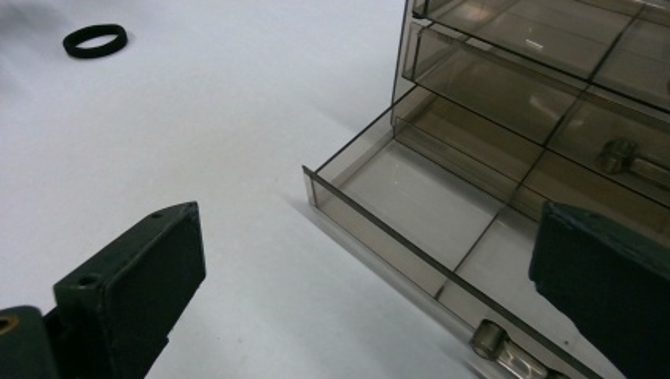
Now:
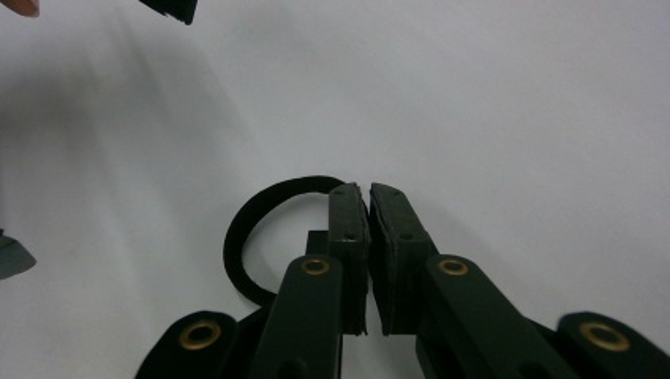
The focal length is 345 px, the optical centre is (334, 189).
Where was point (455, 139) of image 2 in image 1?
[166, 17]
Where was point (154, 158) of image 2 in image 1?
[22, 37]
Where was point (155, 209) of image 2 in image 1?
[23, 50]
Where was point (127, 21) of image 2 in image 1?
out of view
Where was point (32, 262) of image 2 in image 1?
on the gripper
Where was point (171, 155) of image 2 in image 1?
[32, 36]
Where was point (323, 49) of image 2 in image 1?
out of view
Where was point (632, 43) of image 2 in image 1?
out of view
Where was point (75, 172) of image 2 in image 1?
out of view
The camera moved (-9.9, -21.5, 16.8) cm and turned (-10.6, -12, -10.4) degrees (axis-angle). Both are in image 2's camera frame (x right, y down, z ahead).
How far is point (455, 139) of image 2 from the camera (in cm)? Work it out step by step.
Match in image 1: (166, 17)
Lens distortion: small
Without the rotation = (166, 17) rotated by (10.6, 12, 10.4) degrees = (274, -79)
Parallax in y = -79 − 139 = -218 px
Pixels from centre = -79 − 189 = -268 px
Depth = (focal length × move down − pixels from centre × move ahead) ÷ parallax = (345 × (-21.5) − (-268) × 16.8) ÷ (-218) = (-7417.5 − (-4502.4)) ÷ (-218) = -2915.1 ÷ (-218) = 13.4 cm
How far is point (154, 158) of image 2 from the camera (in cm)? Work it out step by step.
Match in image 1: (22, 37)
Lens distortion: small
Without the rotation = (22, 37) rotated by (10.6, 12, 10.4) degrees = (143, -65)
Parallax in y = -65 − 158 = -223 px
Pixels from centre = -65 − 189 = -254 px
Depth = (focal length × move down − pixels from centre × move ahead) ÷ parallax = (345 × (-21.5) − (-254) × 16.8) ÷ (-223) = (-7417.5 − (-4267.2)) ÷ (-223) = -3150.3 ÷ (-223) = 14.1 cm
